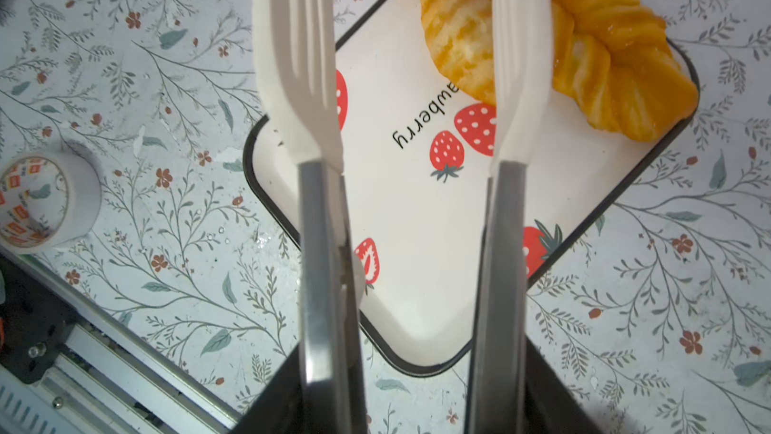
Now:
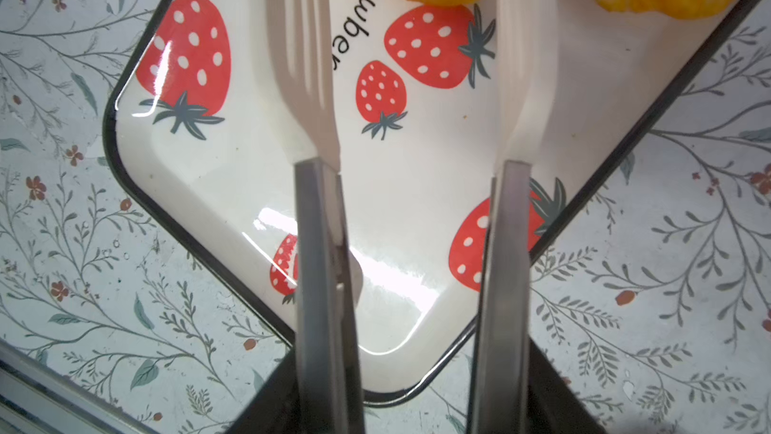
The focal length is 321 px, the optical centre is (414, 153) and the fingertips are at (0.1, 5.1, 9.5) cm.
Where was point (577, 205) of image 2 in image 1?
[568, 244]
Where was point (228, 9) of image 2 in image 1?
[351, 80]
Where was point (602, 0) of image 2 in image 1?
[591, 122]
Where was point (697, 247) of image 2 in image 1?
[641, 283]
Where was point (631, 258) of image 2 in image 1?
[599, 285]
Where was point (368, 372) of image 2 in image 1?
[407, 349]
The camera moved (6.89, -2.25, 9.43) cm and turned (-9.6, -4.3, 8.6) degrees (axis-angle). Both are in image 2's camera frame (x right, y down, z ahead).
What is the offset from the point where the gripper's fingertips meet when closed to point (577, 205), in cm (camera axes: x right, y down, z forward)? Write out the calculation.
In image 1: (568, 244)
Lens distortion: small, but non-square pixels can throw off triangulation
Depth by eye ≈ 17.2 cm
Right of the camera ≈ 8.7 cm
Down from the camera ≈ 2.6 cm
From the fingertips = (right, down, depth) − fingertips = (8.7, 2.6, 17.2) − (0.1, 5.1, 9.5) = (8.6, -2.5, 7.7) cm
Would closing now pinch that exact spot? no
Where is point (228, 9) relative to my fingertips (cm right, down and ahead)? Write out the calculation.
In image 1: (351, 80)
Lens distortion: small
Without the rotation = (351, 80) rotated by (9.6, 4.3, -8.6) degrees = (358, 31)
Shift in x = 358 − 228 = 130 px
Pixels from centre = 358 − 414 = -56 px
Depth = (focal length × move right − pixels from centre × move ahead) / shift = (321 × 6.89 − (-56) × 9.43) / 130 = (2211.69 − (-528.08)) / 130 = 2739.77 / 130 = 21.1 cm
Right of the camera ≈ -12.3 cm
Down from the camera ≈ -8.8 cm
From the fingertips = (right, down, depth) − fingertips = (-12.3, -8.8, 21.1) − (0.1, 5.1, 9.5) = (-12.4, -13.9, 11.6) cm
Would closing now pinch that exact spot? no
